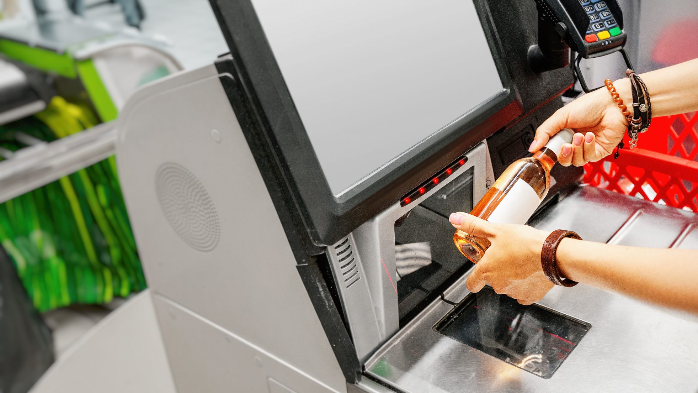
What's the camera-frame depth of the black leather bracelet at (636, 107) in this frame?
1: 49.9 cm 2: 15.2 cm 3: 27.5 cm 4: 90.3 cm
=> 4
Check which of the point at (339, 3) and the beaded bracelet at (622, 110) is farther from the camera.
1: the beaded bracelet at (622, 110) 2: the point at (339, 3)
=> 1
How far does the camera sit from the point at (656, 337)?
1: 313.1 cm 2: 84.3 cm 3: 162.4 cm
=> 2
